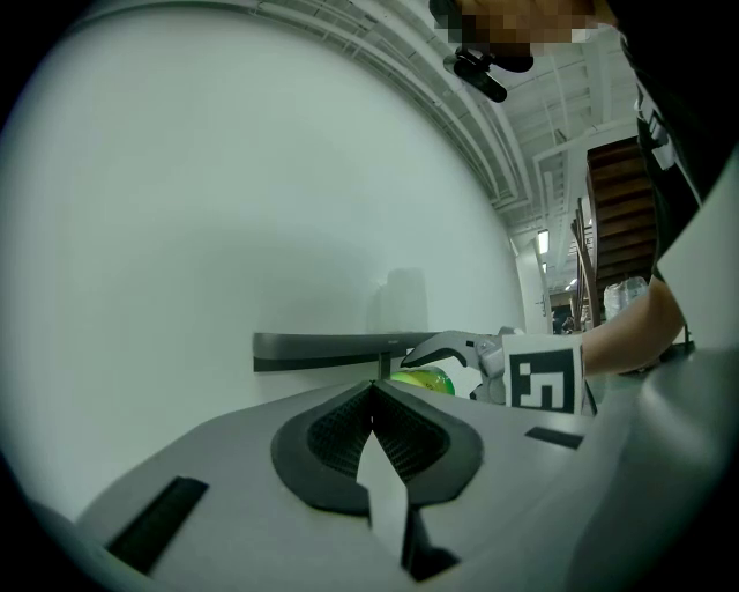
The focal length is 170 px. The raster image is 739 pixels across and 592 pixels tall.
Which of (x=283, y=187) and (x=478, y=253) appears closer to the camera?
(x=283, y=187)

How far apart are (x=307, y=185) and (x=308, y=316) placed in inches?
8.72

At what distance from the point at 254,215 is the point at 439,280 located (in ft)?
1.540

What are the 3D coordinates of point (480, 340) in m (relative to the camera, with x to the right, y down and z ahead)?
(0.117, 0.048, 0.165)

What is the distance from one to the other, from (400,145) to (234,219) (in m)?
0.630

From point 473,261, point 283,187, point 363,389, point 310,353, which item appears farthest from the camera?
point 473,261

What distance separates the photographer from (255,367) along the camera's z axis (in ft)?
0.591

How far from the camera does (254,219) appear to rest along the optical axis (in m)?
0.203

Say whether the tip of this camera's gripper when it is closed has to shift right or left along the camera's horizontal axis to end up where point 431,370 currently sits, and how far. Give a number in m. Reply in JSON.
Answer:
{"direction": "right", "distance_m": 0.082}

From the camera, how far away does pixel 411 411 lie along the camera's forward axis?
70 millimetres

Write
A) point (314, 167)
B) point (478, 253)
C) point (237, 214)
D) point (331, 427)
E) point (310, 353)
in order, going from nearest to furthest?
point (331, 427) → point (310, 353) → point (237, 214) → point (314, 167) → point (478, 253)

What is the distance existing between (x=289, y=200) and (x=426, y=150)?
835mm

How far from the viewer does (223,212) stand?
0.177m

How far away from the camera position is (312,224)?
0.259 meters

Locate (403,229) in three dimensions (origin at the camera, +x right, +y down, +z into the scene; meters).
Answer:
(0.082, -0.165, 0.417)

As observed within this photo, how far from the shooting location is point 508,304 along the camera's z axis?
129.2 cm

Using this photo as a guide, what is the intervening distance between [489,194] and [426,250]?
7.474ft

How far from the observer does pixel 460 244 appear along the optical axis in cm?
67.9

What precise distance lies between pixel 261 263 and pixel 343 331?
0.153 metres

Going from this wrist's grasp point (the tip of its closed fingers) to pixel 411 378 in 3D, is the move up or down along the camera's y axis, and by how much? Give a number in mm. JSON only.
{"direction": "down", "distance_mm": 58}

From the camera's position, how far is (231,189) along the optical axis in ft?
0.604

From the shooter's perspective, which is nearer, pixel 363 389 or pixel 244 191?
pixel 363 389

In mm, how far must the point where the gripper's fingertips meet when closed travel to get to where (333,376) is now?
162

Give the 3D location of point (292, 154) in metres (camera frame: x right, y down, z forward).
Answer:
(-0.142, -0.256, 0.251)

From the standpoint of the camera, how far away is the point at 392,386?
9.6 cm

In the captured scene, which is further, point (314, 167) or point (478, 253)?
point (478, 253)

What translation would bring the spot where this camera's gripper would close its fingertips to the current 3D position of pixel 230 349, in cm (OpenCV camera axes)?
(-17.1, 1.0, 5.6)
